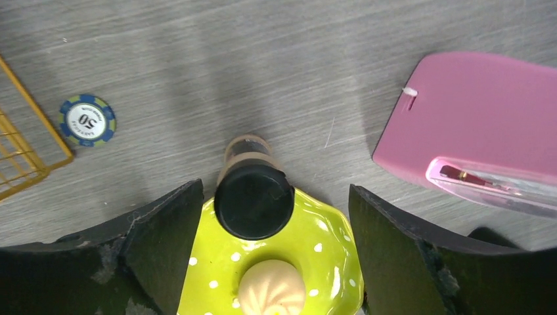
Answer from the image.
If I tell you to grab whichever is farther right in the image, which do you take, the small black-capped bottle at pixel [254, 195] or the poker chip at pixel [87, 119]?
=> The small black-capped bottle
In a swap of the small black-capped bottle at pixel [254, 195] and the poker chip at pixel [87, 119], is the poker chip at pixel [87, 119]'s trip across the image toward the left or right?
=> Right
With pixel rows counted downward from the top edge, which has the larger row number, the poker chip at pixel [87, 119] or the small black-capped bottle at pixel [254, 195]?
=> The small black-capped bottle
